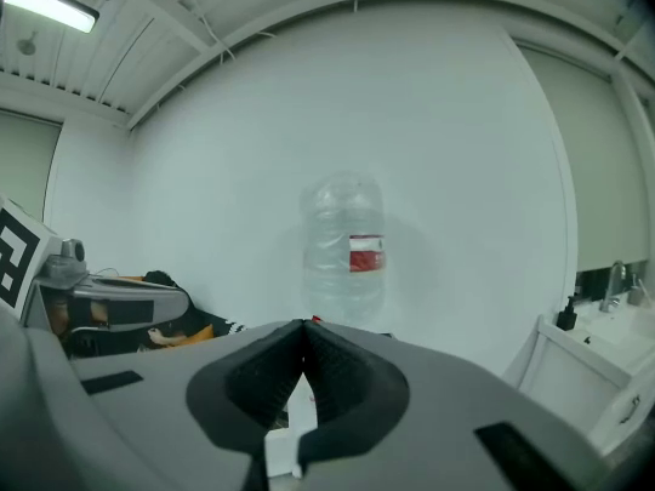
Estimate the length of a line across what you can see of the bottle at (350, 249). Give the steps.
Physical size: about 24.1 cm
Opposite edges: (303, 251), (385, 248)
Apparent size = sqrt((385 - 303)^2 + (251 - 248)^2) = 82 px
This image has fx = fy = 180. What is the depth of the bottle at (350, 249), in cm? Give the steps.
Distance from the camera = focal length * physical size / apparent size = 180 * 24.1 / 82 = 52.9 cm
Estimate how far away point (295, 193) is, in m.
0.868
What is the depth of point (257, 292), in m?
0.924
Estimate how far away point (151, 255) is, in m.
1.385
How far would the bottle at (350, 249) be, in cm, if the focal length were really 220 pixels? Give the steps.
Distance from the camera = focal length * physical size / apparent size = 220 * 24.1 / 82 = 64.7 cm
